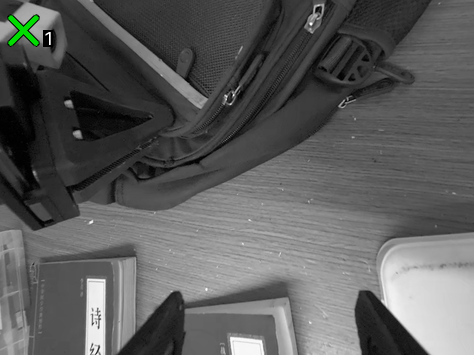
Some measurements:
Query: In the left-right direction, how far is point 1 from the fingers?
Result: 6 inches to the left
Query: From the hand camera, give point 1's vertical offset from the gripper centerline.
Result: 3 inches up
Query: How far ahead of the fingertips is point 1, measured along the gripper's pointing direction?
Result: around 5 inches
